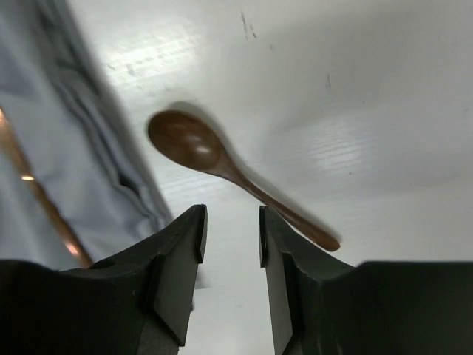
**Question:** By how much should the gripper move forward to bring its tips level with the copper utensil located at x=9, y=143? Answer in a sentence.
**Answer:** The remaining forward travel before the fingers are even with the copper utensil located at x=9, y=143 is 0.056 meters.

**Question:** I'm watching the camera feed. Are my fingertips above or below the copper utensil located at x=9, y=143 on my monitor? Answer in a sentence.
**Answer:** In the image, the fingertips are below the copper utensil located at x=9, y=143.

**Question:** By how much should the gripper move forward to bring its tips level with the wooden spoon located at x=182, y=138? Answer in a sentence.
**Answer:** The remaining forward travel before the fingers are even with the wooden spoon located at x=182, y=138 is 0.044 meters.

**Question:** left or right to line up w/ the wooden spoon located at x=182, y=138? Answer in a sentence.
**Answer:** Horizontally, the wooden spoon located at x=182, y=138 is offset from the gripper to the left.

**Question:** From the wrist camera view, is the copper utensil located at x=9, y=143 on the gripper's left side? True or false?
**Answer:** True.

